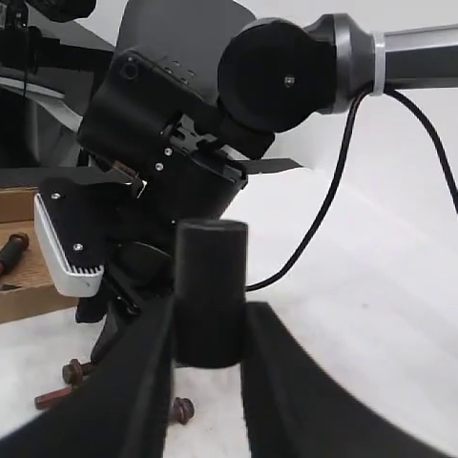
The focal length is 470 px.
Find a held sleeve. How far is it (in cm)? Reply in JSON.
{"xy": [210, 268], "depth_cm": 11.2}
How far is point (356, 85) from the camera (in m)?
0.283
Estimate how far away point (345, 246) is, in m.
0.712
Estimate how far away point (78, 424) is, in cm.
6.6
